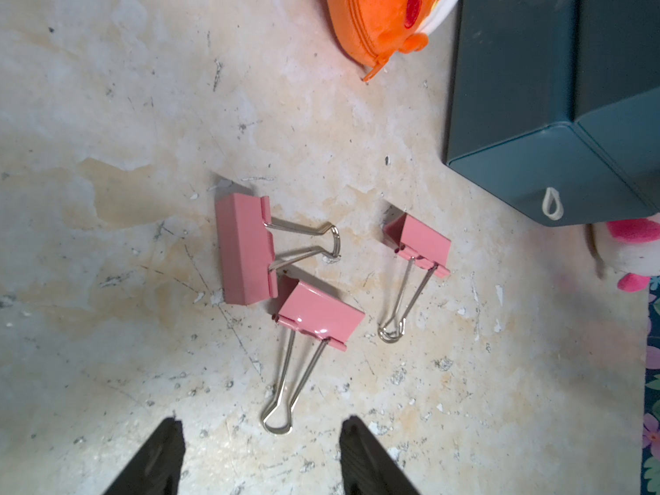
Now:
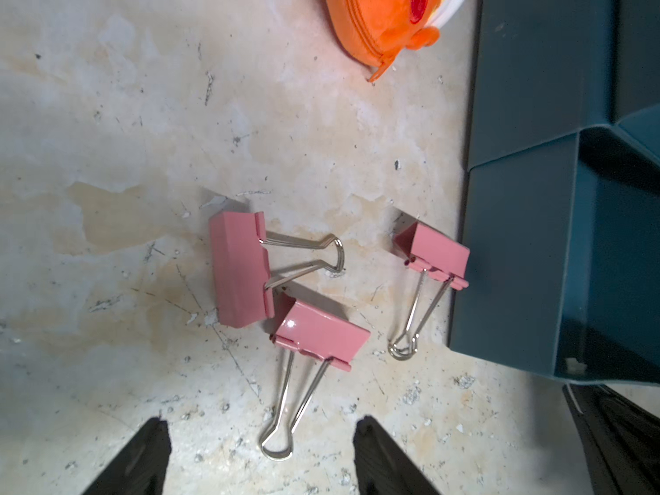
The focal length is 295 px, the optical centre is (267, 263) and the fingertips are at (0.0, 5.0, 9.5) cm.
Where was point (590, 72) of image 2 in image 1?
[555, 77]
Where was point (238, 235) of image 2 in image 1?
[246, 217]
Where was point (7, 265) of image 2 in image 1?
[17, 237]
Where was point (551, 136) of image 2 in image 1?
[520, 132]
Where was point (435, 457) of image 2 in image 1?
[418, 434]
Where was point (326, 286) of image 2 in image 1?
[323, 271]
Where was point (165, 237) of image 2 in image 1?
[174, 217]
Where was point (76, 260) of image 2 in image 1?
[87, 235]
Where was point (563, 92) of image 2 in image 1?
[532, 94]
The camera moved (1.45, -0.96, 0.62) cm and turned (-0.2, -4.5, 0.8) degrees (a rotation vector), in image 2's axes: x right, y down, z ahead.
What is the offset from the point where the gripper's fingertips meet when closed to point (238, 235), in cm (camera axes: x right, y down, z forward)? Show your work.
In image 1: (246, 217)
Lens distortion: small
Without the rotation = (246, 217) rotated by (0.2, 4.5, -0.8) degrees = (269, 216)
Shift in x = 269 − 238 = 31 px
Pixels from centre = 269 − 267 = 2 px
Depth = (focal length × move right − pixels from centre × move ahead) ÷ shift = (295 × 1.45 − 2 × 0.62) ÷ 31 = (427.75 − 1.24) ÷ 31 = 426.51 ÷ 31 = 13.8 cm
Right of the camera = (x − centre x) × depth ÷ focal length = (238 − 267) × 13.8 ÷ 295 = -1.4 cm
Down from the camera = (y − centre y) × depth ÷ focal length = (235 − 263) × 13.8 ÷ 295 = -1.3 cm
Offset = (right, down, depth) − fingertips = (-1.4, -1.3, 13.8) − (0.0, 5.0, 9.5) = (-1.4, -6.3, 4.3) cm
Between the fingers? no
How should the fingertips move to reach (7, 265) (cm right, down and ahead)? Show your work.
In image 1: (17, 237)
Lens distortion: small
Without the rotation = (17, 237) rotated by (0.2, 4.5, -0.8) degrees = (54, 241)
Shift in x = 54 − 7 = 47 px
Pixels from centre = 54 − 267 = -213 px
Depth = (focal length × move right − pixels from centre × move ahead) ÷ shift = (295 × 1.45 − (-213) × 0.62) ÷ 47 = (427.75 − (-132.06)) ÷ 47 = 559.81 ÷ 47 = 11.9 cm
Right of the camera = (x − centre x) × depth ÷ focal length = (7 − 267) × 11.9 ÷ 295 = -10.5 cm
Down from the camera = (y − centre y) × depth ÷ focal length = (265 − 263) × 11.9 ÷ 295 = 0.1 cm
Offset = (right, down, depth) − fingertips = (-10.5, 0.1, 11.9) − (0.0, 5.0, 9.5) = (-10.5, -4.9, 2.4) cm
Between the fingers? no
